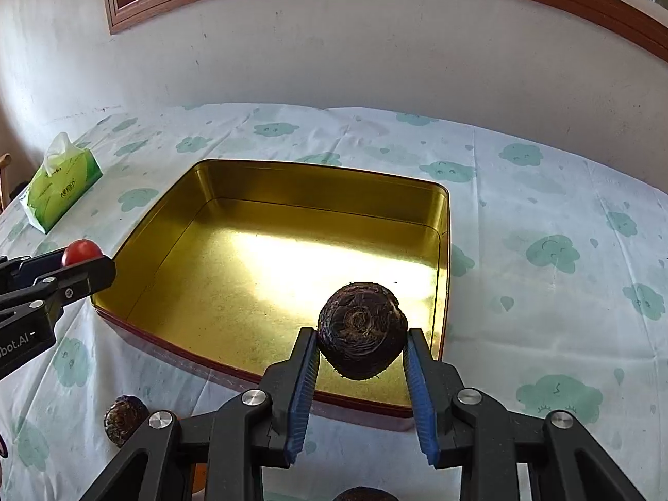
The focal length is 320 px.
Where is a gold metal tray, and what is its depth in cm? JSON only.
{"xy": [237, 258], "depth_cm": 25.4}
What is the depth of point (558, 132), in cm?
47.3
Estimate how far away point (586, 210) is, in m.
0.307
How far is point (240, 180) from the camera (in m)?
0.281
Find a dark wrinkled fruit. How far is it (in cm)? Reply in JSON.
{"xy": [361, 326], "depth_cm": 11.2}
